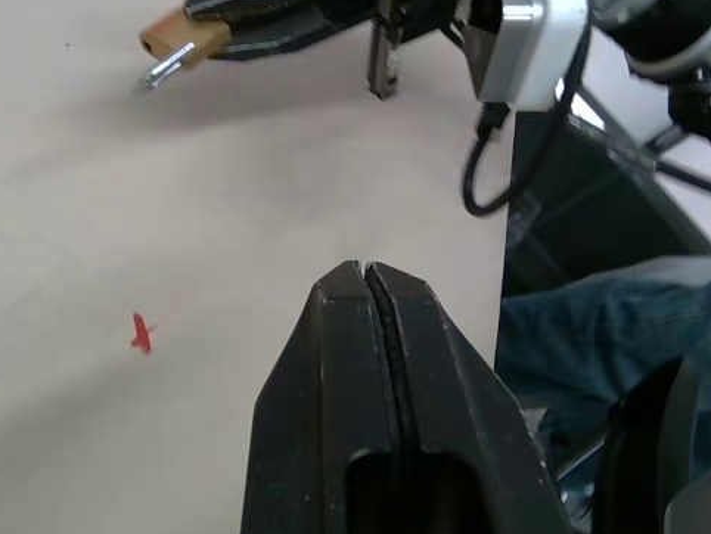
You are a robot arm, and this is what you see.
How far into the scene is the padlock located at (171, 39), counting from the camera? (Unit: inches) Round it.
8 in

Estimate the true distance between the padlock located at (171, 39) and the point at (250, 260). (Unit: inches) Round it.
4 in

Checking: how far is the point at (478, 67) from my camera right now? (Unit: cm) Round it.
21 cm

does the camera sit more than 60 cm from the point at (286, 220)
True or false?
false

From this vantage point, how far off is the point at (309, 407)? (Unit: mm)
65 mm

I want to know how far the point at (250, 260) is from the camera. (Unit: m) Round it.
0.25 m

